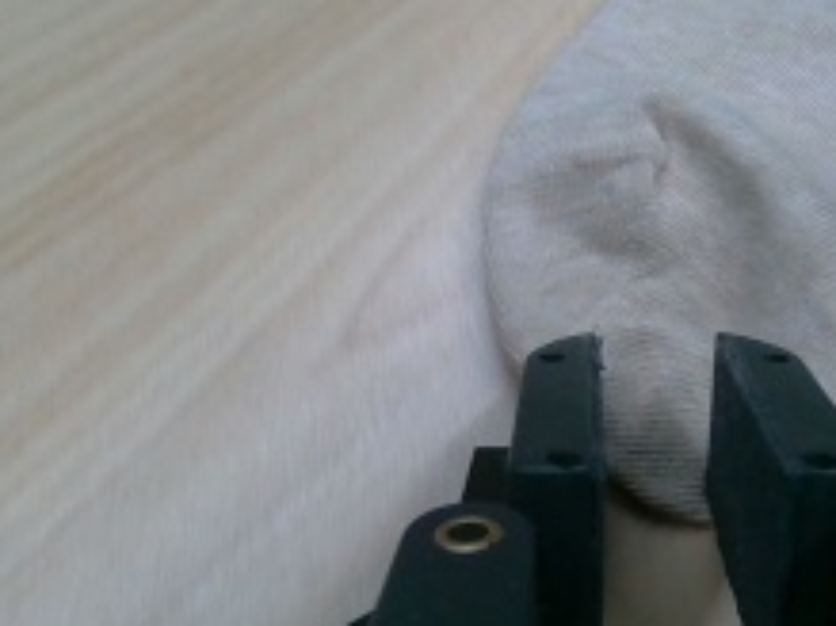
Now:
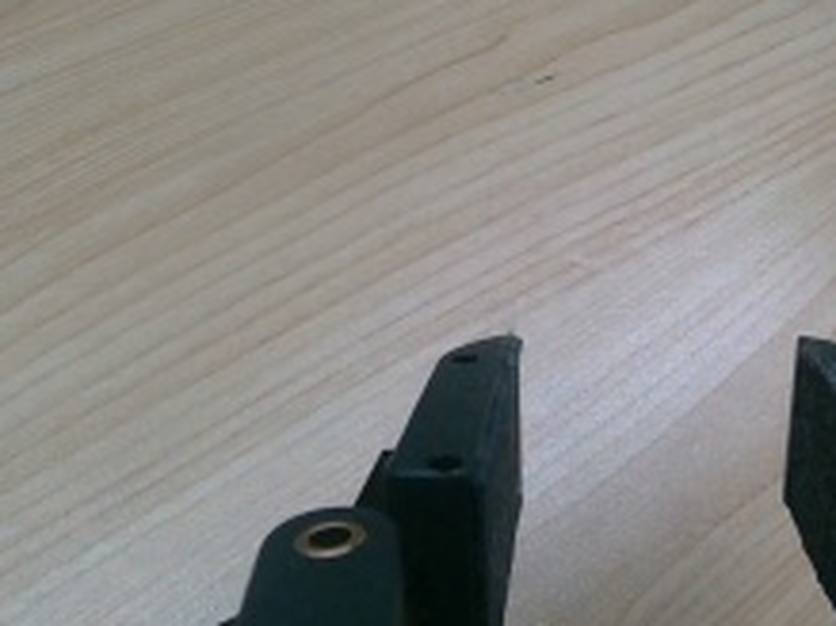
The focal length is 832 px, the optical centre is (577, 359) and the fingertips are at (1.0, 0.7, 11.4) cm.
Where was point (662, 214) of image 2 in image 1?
[161, 133]
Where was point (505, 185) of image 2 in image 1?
out of view
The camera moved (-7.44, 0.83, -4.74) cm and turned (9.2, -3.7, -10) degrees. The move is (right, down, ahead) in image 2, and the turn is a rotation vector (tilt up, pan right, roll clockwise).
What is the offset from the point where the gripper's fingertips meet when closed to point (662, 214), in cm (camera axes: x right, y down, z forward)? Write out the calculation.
Same point in image 1: (161, 133)
Lens distortion: small
Without the rotation = (161, 133) rotated by (-9.2, 3.7, 10) degrees = (270, 216)
Disparity in x = 270 - 662 = -392 px
Pixels from centre = 270 - 577 = -307 px
Depth = (focal length × move right - pixels from centre × move ahead) / disparity = (832 × (-7.44) - (-307) × (-4.74)) / (-392) = (-6190.08 - 1455.18) / (-392) = -7645.26 / (-392) = 19.5 cm
Right of the camera = (x - centre x) × depth / focal length = (662 - 577) × 19.5 / 832 = 2.0 cm
Down from the camera = (y - centre y) × depth / focal length = (214 - 359) × 19.5 / 832 = -3.4 cm
From the fingertips = (right, down, depth) - fingertips = (2.0, -3.4, 19.5) - (1.0, 0.7, 11.4) = (1.0, -4.1, 8.1) cm
Would the fingertips close on that exact spot? no
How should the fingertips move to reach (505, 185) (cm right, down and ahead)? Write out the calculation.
Same point in image 1: out of view, so can't triangulate
Depth by eye ≈ 19.6 cm
Right of the camera = (x - centre x) × depth / focal length = (505 - 577) × 19.6 / 832 = -1.7 cm
Down from the camera = (y - centre y) × depth / focal length = (185 - 359) × 19.6 / 832 = -4.1 cm
From the fingertips = (right, down, depth) - fingertips = (-1.7, -4.1, 19.6) - (1.0, 0.7, 11.4) = (-2.7, -4.8, 8.2) cm
Would the fingertips close on that exact spot? no
